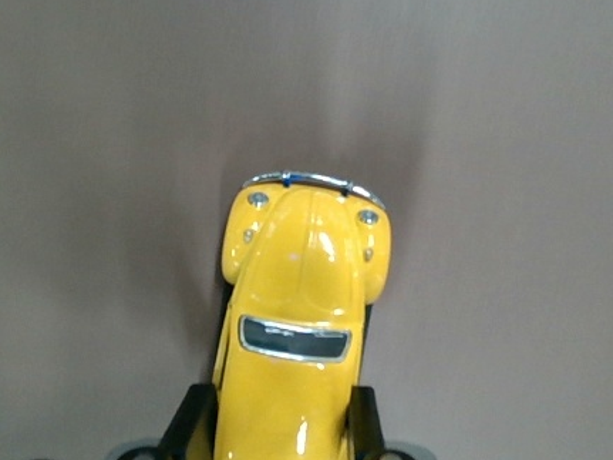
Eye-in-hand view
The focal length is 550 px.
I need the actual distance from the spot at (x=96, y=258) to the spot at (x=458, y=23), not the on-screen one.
12 centimetres
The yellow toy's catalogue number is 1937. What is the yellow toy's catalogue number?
1937
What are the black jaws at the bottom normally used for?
Gripping and holding objects
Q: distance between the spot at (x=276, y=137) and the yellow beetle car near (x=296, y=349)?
6 centimetres
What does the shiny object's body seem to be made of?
Painted metal or plastic
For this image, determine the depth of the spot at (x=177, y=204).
16 centimetres
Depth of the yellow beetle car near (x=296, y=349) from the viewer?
14 centimetres
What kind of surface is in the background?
A plain, smooth grey surface
